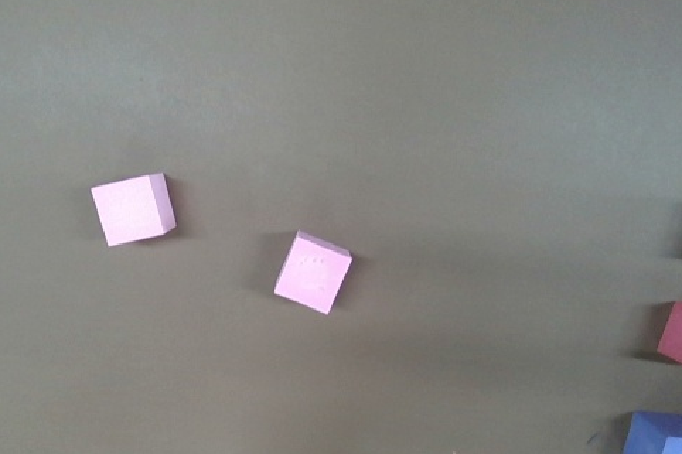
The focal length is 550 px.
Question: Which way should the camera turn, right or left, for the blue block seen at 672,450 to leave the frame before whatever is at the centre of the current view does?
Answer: left

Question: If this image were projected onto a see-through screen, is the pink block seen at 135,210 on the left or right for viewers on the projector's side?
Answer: left

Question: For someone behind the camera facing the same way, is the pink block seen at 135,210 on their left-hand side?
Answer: yes

